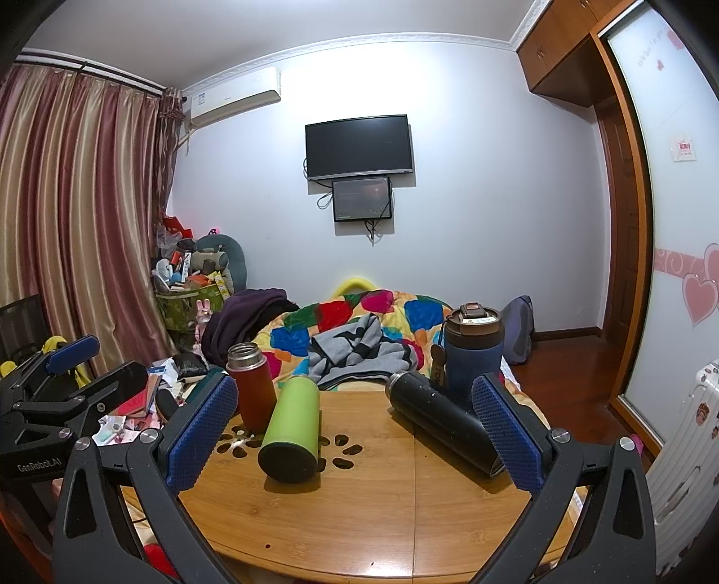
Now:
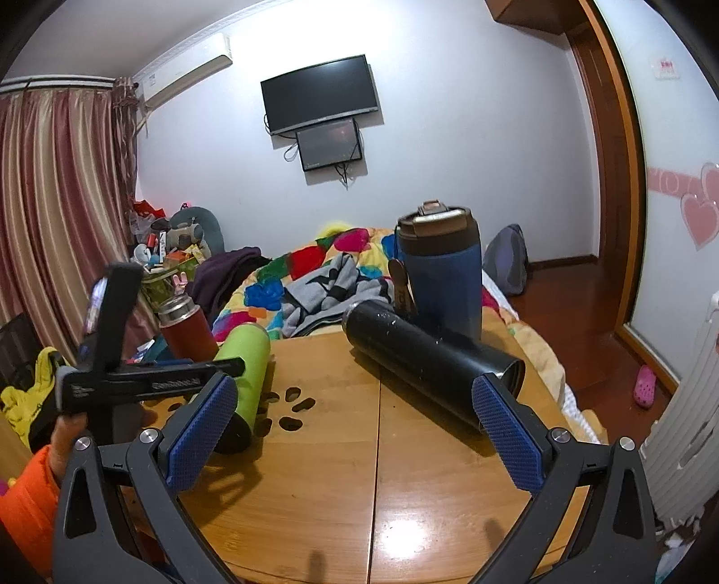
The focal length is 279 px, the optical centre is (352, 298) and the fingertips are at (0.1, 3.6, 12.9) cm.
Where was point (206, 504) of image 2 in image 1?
[272, 523]
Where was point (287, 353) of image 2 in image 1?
[332, 405]
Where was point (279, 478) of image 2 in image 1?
[337, 503]
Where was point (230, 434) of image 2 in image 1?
[295, 468]
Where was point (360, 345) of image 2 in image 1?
[401, 408]
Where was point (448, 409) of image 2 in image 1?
[469, 460]
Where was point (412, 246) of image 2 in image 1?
[456, 340]
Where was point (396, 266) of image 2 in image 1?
[438, 350]
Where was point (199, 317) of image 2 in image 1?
[265, 368]
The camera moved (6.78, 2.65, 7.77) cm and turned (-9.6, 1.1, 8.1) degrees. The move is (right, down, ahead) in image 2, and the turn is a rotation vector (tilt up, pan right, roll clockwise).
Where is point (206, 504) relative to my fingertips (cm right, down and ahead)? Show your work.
In image 1: (272, 523)
Lens distortion: too large to triangulate
Depth by eye ≈ 16.0 cm
Right of the camera ≈ -12.3 cm
Down from the camera ≈ 17.3 cm
From the fingertips = (right, down, depth) − fingertips = (-12.3, 17.3, 16.0) − (0.1, 3.6, 12.9) = (-12.4, 13.7, 3.1) cm
Would closing now pinch that exact spot? no
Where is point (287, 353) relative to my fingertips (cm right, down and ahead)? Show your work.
In image 1: (332, 405)
Lens distortion: small
With the camera's turn undone = (332, 405) rotated by (9.6, -1.1, -8.1) degrees = (339, 356)
Disparity in x = 339 − 287 = 52 px
Pixels from centre = 339 − 352 = -13 px
Depth = (focal length × move right − pixels from centre × move ahead) / disparity = (279 × 6.78 − (-13) × 7.77) / 52 = (1891.62 − (-101.01)) / 52 = 1992.63 / 52 = 38.3 cm
Right of the camera ≈ -9.3 cm
Down from the camera ≈ 7.9 cm
From the fingertips = (right, down, depth) − fingertips = (-9.3, 7.9, 38.3) − (0.1, 3.6, 12.9) = (-9.4, 4.3, 25.4) cm
Would closing now pinch that exact spot? no
